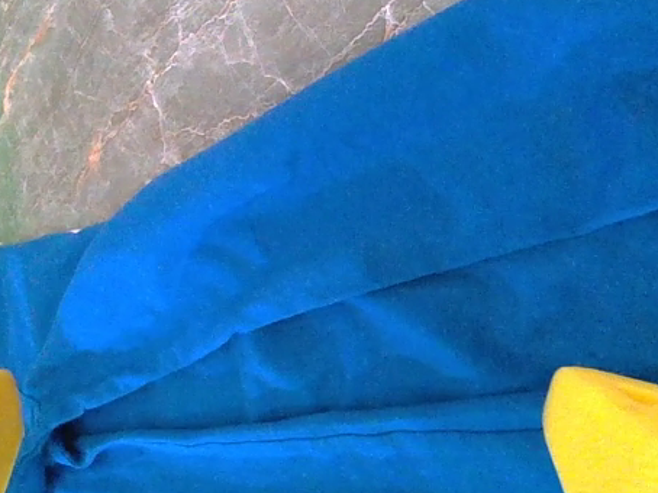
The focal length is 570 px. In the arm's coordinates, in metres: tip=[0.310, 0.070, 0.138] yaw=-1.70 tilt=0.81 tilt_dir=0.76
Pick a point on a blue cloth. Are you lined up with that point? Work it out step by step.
Blue cloth: at (310, 338)
Spot straight below the gripper: (511, 295)
Offset right in the picture: about -0.078 m
Offset up in the picture: about -0.025 m
Picture right, in the arm's axes = (cos(yaw), sin(yaw)) = (cos(-1.70), sin(-1.70)) = (-0.129, -0.992)
Picture up, in the arm's axes = (-sin(yaw), cos(yaw)) = (0.992, -0.129)
Move = offset right * picture right + offset up * picture up = -0.078 * (-0.129, -0.992) + (-0.025) * (0.992, -0.129) = (-0.015, 0.081) m
Goal = tip + move = (0.310, 0.070) + (-0.015, 0.081) = (0.295, 0.151) m
Distance to move = sqrt((-0.015)^2 + 0.081^2) = 0.082 m
Lined up (within 0.02 m)? 0.082 >= 0.02, so no
